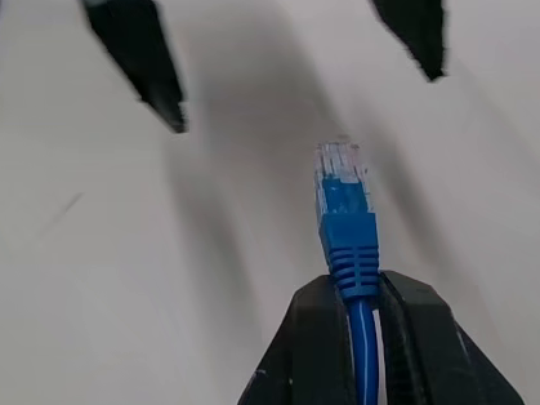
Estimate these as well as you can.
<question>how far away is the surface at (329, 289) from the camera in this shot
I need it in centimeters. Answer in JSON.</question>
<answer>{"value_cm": 8.9}</answer>
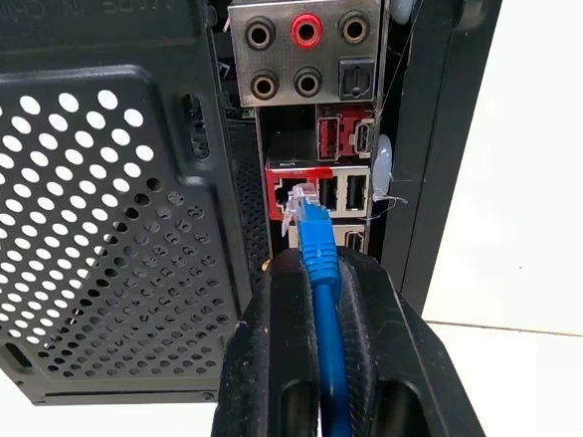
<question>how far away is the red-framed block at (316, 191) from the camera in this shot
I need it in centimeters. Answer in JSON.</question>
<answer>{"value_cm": 12.4}</answer>
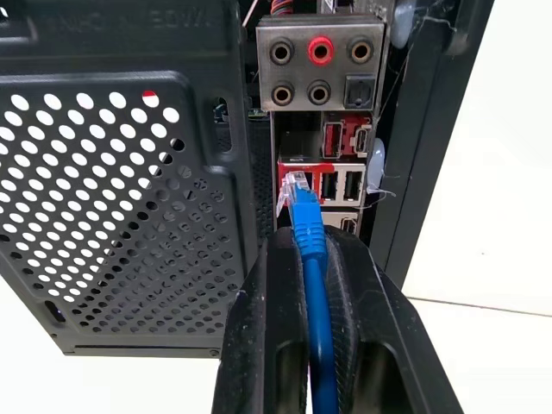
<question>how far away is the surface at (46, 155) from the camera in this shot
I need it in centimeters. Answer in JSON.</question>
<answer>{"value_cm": 11.8}</answer>
